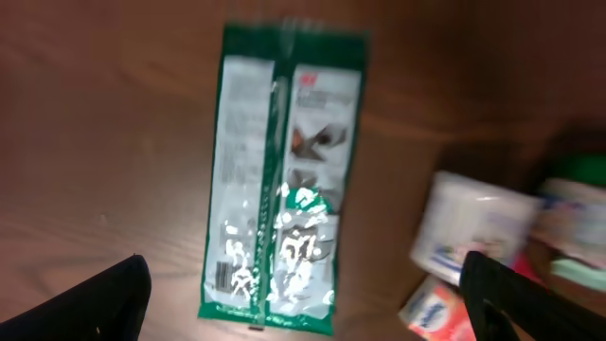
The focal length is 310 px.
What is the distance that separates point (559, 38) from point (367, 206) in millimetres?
245

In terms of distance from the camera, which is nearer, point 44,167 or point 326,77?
point 326,77

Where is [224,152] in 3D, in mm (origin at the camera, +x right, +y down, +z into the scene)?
(-74, -17, 300)

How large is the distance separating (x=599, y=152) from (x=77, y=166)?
52.7 cm

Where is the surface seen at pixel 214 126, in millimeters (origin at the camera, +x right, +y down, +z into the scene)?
(-86, -43, 307)

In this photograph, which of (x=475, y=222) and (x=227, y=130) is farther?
(x=227, y=130)

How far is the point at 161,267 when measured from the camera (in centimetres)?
32.2

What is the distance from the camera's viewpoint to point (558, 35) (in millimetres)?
293

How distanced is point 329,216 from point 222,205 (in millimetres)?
106

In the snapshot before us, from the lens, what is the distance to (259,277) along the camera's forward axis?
30.4 cm

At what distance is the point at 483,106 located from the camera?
301 millimetres

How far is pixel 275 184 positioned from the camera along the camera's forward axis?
0.292 m

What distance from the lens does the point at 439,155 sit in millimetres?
306

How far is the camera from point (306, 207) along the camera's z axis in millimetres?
289

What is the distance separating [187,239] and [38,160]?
0.173 meters

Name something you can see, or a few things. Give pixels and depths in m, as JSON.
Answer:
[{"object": "packet", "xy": [279, 180], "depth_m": 0.291}, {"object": "small barcode", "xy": [224, 275], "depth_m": 0.311}, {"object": "green-and-white pack", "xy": [578, 189], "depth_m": 0.252}]

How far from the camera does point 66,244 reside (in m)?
0.322

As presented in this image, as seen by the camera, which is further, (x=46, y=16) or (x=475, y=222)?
(x=46, y=16)
